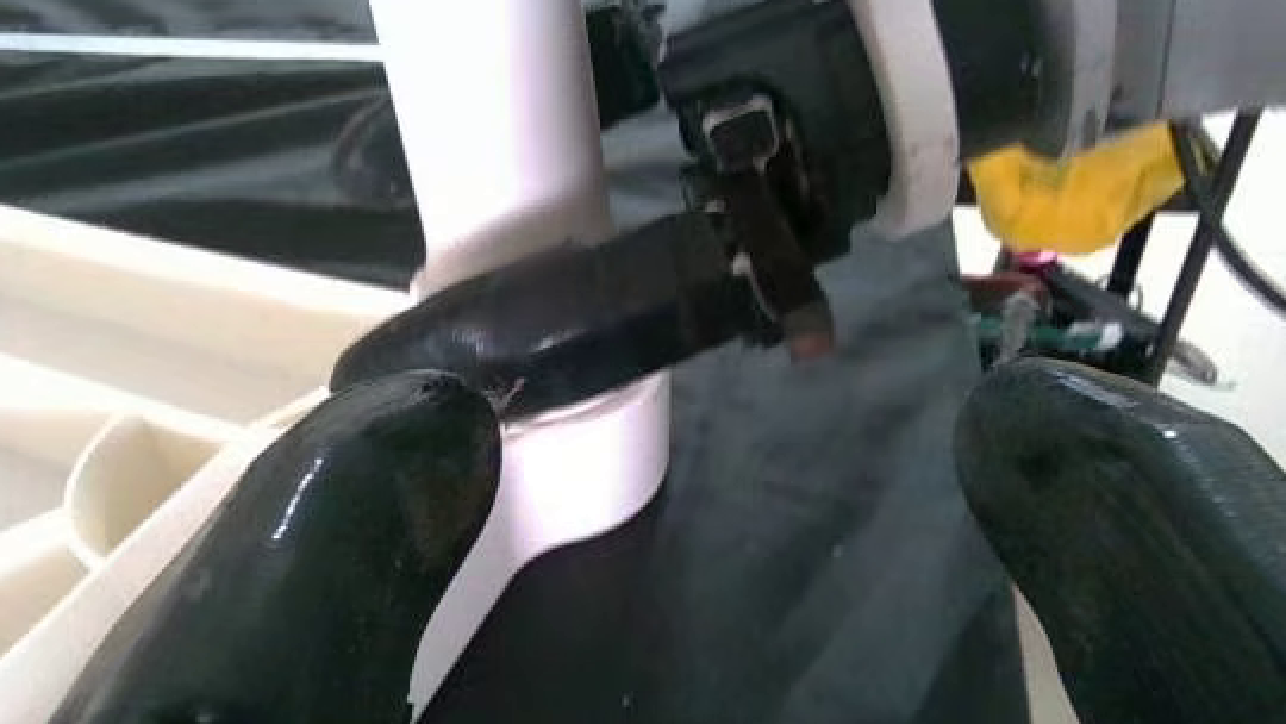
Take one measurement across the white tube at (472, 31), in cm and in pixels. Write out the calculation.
True size ≈ 3.6 cm
Edges: (382, 44), (580, 16)
Apparent size = √((580 − 382)² + (44 − 16)²) = 200 px
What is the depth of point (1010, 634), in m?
0.20
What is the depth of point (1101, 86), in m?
0.17
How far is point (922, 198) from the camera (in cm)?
17.1
